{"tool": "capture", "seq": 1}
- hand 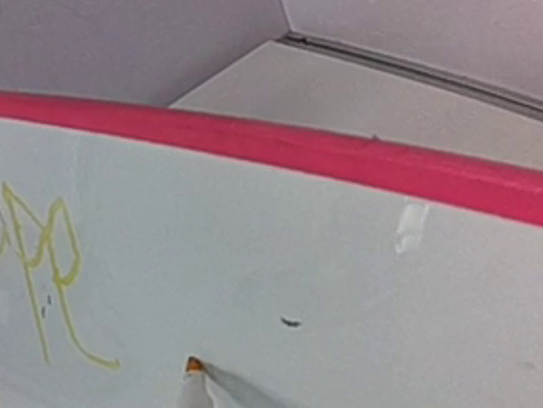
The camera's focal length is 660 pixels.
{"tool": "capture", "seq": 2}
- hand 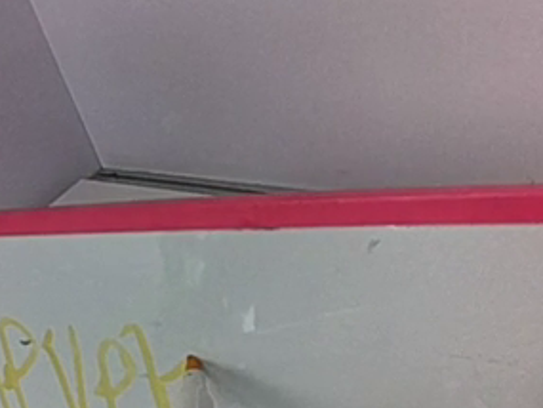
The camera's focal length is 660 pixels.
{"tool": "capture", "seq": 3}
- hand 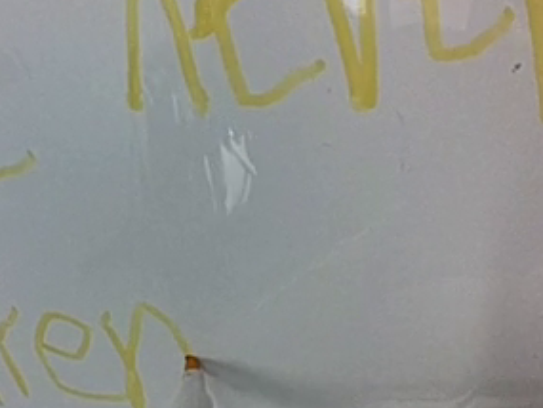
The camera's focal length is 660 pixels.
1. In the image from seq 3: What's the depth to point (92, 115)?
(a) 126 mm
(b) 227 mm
a
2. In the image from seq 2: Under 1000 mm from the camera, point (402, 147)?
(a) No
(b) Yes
b
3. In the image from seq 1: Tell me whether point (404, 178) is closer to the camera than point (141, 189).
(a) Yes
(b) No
a
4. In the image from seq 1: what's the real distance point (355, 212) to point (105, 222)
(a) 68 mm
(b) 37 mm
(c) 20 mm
a
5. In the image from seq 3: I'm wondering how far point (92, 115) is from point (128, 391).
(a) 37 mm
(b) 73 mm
b
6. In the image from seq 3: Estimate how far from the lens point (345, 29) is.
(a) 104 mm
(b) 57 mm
a
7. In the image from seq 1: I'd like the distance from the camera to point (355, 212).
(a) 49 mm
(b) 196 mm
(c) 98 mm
c
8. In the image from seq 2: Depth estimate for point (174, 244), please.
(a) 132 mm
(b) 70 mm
a
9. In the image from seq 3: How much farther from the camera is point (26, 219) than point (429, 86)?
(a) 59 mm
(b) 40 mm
b
